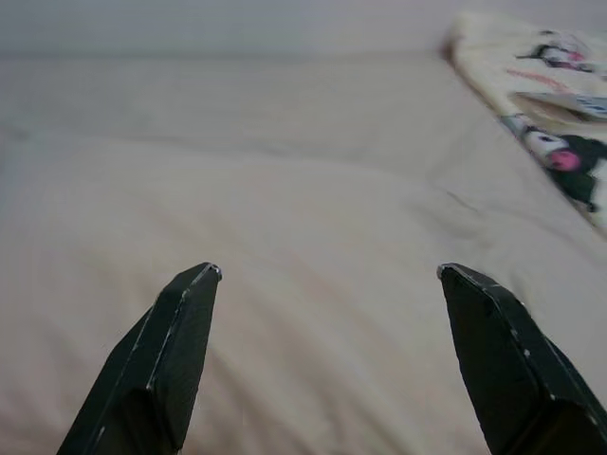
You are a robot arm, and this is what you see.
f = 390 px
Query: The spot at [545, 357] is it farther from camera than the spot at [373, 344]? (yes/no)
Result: No.
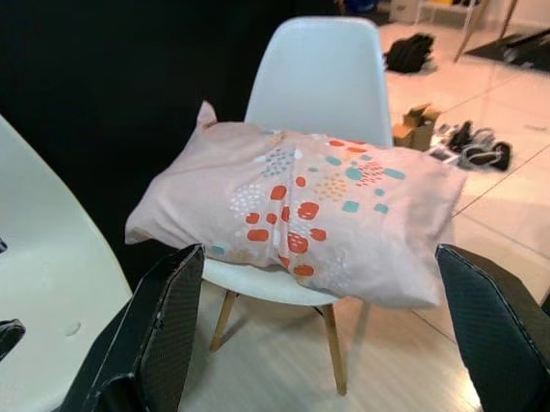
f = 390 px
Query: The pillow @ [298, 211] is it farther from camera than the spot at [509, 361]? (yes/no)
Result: Yes.
